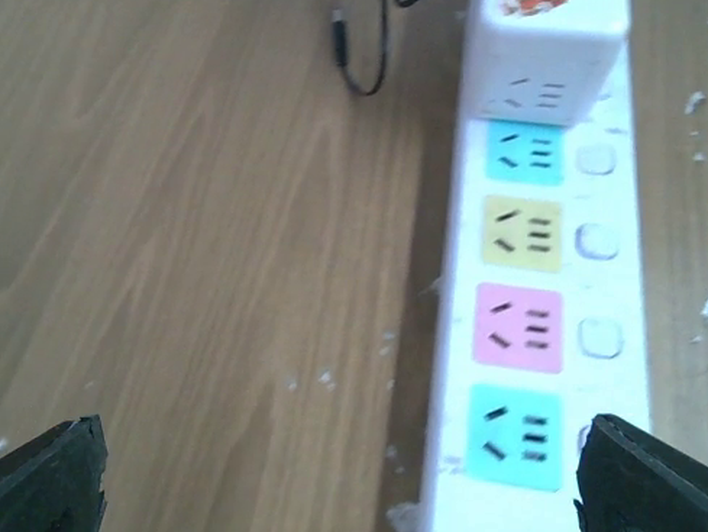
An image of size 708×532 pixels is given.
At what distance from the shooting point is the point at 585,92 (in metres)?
0.237

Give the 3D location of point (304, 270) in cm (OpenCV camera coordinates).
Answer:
(-2.4, 0.2, 27.2)

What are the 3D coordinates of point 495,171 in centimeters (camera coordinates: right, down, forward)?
(6.3, -4.2, 25.5)

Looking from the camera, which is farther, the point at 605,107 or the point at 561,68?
the point at 605,107

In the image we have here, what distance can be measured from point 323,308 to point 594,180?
0.133 metres

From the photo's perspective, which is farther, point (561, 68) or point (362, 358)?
point (362, 358)

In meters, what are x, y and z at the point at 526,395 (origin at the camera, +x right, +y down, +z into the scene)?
(0.064, 0.048, 0.215)

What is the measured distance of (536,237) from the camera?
0.241 meters

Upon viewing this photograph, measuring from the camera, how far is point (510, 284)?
0.233 m

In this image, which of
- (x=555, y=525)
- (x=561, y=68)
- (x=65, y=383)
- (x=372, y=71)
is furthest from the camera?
(x=372, y=71)

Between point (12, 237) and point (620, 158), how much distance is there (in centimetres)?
29.8

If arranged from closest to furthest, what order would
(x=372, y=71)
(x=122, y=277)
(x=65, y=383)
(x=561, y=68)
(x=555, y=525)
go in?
(x=555, y=525) → (x=561, y=68) → (x=65, y=383) → (x=122, y=277) → (x=372, y=71)

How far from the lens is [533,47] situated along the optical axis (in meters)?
0.220

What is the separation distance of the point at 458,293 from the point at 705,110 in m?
0.185

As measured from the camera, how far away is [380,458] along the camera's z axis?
237mm

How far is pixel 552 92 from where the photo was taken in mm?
240

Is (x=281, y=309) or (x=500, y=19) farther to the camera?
(x=281, y=309)

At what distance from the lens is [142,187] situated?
11.56 inches

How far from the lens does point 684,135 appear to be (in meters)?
0.296

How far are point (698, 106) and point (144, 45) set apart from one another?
31.5 centimetres

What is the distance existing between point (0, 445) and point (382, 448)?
167 mm

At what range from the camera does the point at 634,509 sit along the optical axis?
0.262 feet

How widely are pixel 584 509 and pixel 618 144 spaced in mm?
206
